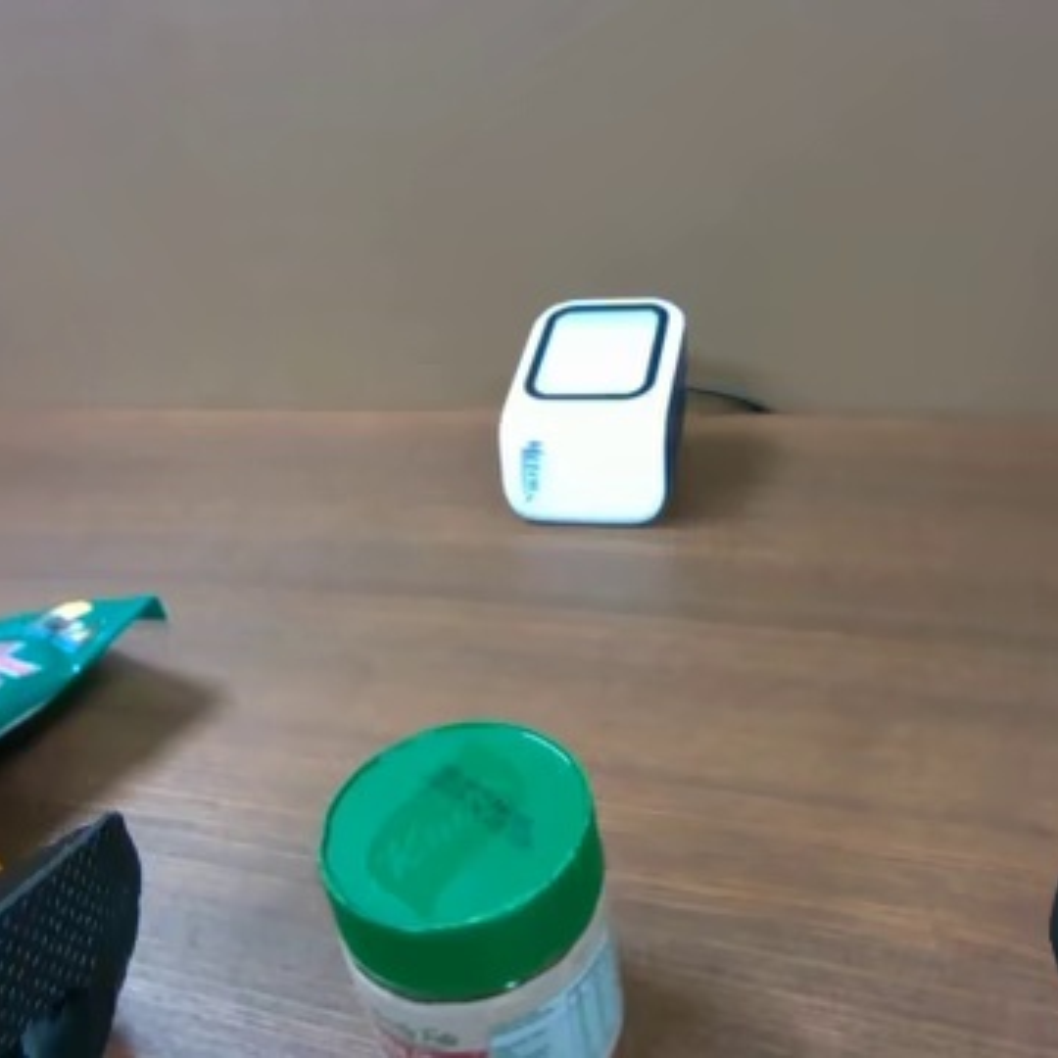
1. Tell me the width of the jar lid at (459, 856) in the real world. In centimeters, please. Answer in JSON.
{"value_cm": 6.1}
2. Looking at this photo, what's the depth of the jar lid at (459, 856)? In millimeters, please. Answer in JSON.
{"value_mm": 213}
